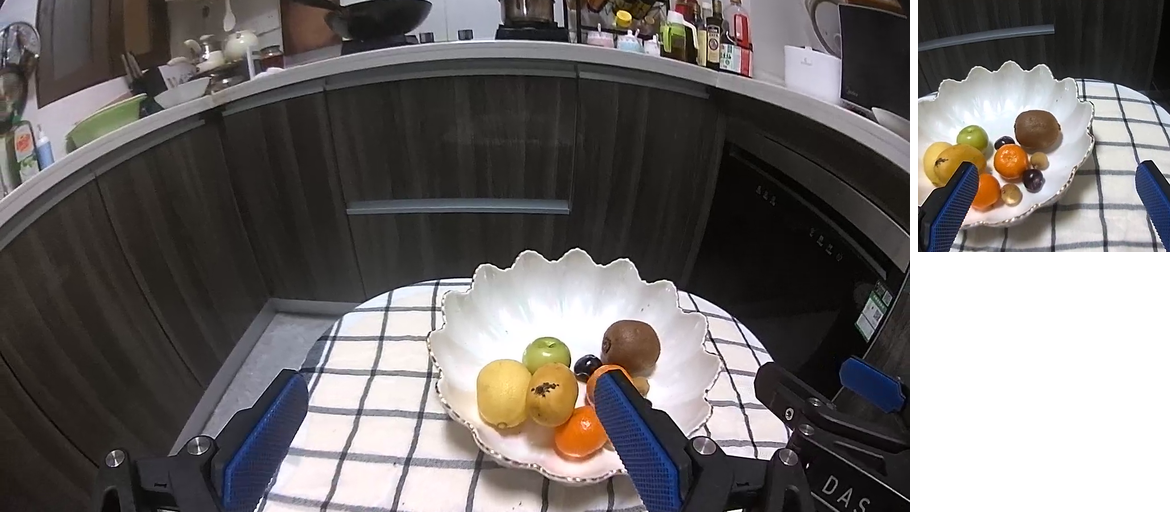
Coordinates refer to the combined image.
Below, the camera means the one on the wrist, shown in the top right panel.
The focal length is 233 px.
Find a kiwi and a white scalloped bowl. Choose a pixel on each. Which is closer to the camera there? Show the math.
Kiwi: at (1037, 129), depth ≈ 31.0 cm
White scalloped bowl: at (993, 97), depth ≈ 40.6 cm
Comparison: 31.0 < 40.6
Answer: kiwi
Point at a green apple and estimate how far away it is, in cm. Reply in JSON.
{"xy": [972, 135], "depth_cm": 30.9}
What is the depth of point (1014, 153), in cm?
28.8
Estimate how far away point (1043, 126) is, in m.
0.31
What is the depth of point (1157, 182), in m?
0.09
